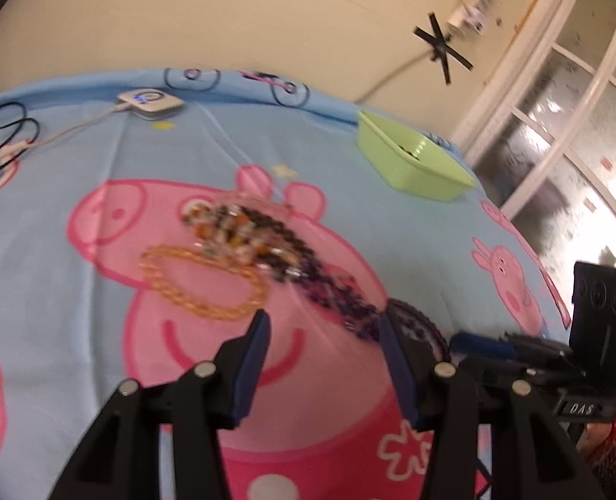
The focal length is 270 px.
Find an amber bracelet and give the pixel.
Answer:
(202, 280)

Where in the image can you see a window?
(584, 153)

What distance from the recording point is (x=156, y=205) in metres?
0.173

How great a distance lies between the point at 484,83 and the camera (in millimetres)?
529

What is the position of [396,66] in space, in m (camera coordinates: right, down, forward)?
(0.172, -0.372, 0.435)

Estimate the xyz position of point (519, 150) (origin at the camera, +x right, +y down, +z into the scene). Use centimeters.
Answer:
(57.8, -28.4, 54.4)

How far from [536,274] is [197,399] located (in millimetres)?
550

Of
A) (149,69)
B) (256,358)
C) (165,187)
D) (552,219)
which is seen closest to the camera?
(256,358)

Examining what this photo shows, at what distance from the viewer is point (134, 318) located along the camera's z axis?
0.118m

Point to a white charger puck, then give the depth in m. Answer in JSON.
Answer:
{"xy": [149, 102], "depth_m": 0.254}

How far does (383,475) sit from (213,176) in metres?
0.248

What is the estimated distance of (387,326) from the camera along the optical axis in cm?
10.7

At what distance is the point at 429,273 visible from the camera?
238mm

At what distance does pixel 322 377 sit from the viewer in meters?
0.137

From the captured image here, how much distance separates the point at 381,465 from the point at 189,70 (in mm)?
457

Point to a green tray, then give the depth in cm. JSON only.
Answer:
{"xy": [413, 162], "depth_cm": 29.1}

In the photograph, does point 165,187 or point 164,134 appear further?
point 164,134

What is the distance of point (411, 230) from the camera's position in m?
0.278

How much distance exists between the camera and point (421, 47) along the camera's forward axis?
407 mm

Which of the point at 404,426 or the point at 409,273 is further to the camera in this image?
the point at 409,273

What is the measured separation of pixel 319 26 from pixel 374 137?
0.223 meters
